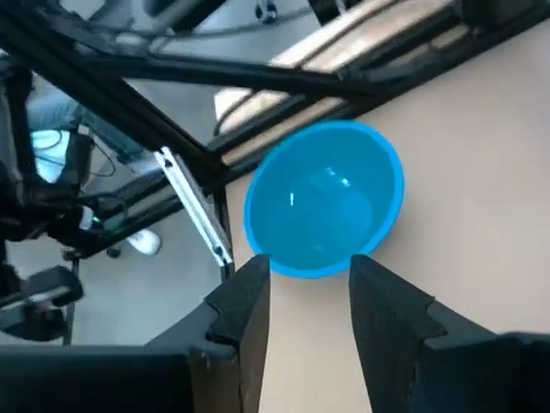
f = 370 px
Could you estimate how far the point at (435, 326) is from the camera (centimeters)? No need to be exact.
roughly 6 cm
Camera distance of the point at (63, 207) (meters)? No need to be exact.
roughly 0.48 m
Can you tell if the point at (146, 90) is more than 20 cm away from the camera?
yes
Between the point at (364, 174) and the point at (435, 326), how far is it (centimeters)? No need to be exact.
roughly 30 cm
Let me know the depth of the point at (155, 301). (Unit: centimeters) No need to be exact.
roughly 159 cm
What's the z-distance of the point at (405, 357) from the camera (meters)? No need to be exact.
roughly 0.07 m
